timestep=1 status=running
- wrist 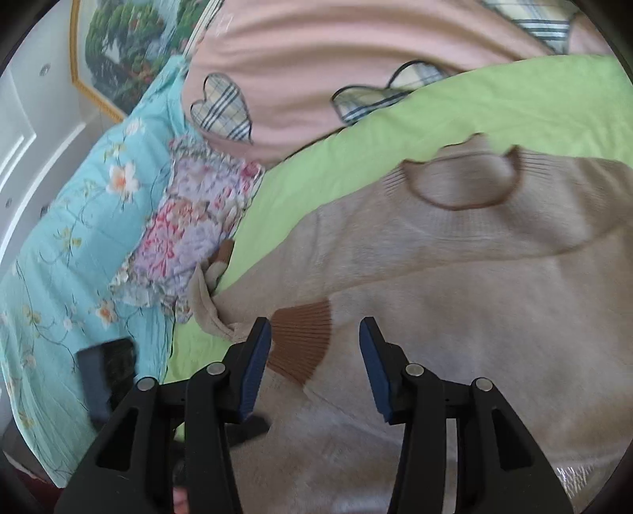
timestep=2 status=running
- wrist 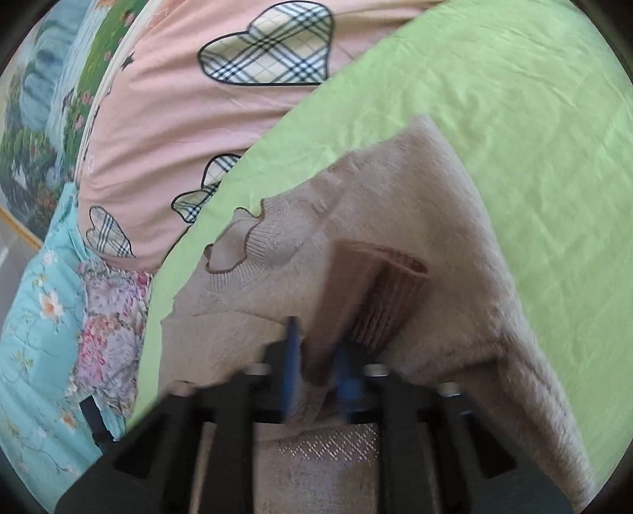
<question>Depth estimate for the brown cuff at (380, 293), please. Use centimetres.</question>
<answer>9.9 cm</answer>
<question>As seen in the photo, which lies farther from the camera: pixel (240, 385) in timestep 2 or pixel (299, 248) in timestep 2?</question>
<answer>Pixel (299, 248) in timestep 2</answer>
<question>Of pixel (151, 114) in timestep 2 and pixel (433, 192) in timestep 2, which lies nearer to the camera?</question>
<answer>Pixel (433, 192) in timestep 2</answer>
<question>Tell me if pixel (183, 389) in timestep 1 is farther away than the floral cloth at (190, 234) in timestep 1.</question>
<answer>No</answer>
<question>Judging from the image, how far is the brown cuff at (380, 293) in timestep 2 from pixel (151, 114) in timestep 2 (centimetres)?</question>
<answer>42.8 cm</answer>
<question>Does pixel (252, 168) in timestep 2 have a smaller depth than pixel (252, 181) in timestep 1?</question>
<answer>Yes</answer>
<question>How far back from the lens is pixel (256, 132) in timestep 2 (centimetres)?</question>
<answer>34.8 cm</answer>
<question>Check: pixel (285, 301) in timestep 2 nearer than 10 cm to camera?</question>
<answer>No</answer>
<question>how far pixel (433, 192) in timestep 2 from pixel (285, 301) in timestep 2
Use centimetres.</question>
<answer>13.2 cm</answer>
